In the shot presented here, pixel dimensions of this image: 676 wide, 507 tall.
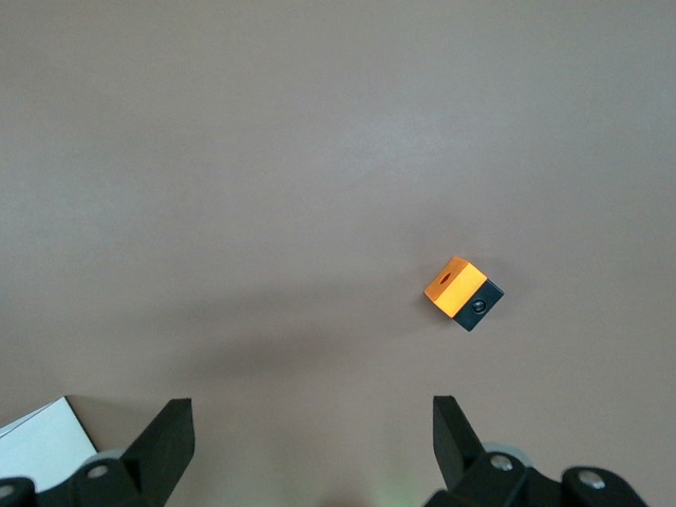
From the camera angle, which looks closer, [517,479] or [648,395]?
[517,479]

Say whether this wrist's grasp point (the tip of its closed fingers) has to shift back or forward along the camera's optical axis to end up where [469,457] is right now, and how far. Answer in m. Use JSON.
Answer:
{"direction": "back", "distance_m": 0.049}

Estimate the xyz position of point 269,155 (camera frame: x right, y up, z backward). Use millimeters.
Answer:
(-103, 145, -595)

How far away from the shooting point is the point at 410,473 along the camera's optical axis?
2.164 feet

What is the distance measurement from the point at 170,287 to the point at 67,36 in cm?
38.8

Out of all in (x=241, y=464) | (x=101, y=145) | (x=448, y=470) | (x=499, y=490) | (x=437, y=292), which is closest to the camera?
(x=499, y=490)

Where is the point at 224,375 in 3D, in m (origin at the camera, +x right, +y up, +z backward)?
(-0.181, -0.188, -0.638)

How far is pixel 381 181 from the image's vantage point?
597 mm

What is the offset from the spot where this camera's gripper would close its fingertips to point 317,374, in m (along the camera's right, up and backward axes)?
(-0.025, -0.126, -0.473)

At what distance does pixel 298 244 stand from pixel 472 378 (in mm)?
340

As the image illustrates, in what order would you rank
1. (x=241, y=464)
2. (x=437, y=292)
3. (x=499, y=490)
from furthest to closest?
(x=241, y=464)
(x=437, y=292)
(x=499, y=490)

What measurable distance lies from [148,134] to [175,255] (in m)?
0.181

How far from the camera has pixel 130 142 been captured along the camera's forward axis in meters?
0.597

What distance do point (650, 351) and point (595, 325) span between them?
9.6 cm

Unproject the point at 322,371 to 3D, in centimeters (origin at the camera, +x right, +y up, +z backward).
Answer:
(-2.8, -18.1, -63.6)

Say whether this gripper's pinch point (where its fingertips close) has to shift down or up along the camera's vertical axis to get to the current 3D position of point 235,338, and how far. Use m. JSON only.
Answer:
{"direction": "down", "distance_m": 0.069}

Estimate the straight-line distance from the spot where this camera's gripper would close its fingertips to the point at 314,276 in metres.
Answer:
0.455

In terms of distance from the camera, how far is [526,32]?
56.8 cm

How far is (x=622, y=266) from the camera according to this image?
0.607 metres

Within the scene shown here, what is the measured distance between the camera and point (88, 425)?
2.136ft

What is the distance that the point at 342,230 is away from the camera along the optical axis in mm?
607

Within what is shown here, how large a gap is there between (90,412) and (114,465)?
668 mm

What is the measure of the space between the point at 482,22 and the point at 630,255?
403 mm

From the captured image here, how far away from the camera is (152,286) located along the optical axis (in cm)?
62.2

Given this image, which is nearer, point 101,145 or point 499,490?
point 499,490

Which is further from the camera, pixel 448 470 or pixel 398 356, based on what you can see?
pixel 398 356

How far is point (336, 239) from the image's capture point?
1.998ft
